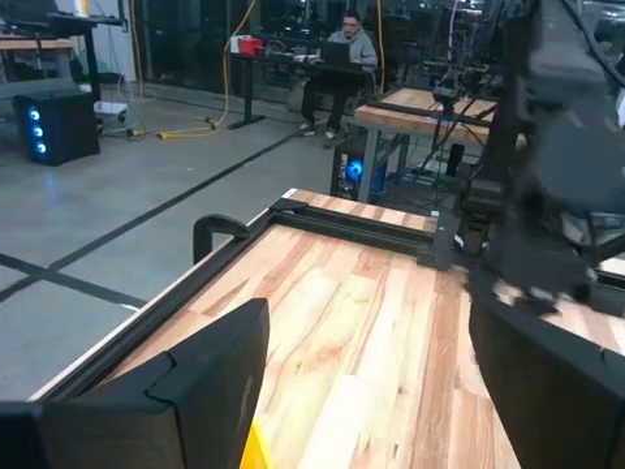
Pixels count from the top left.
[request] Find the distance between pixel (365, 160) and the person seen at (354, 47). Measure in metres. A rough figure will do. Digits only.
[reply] 2.15
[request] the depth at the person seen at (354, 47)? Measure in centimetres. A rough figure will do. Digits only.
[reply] 379
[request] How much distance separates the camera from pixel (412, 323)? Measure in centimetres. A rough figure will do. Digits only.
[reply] 58
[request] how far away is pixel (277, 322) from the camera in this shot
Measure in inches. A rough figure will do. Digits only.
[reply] 22
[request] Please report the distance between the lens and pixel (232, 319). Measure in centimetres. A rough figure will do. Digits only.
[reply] 9
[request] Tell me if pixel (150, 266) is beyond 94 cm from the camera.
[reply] Yep.
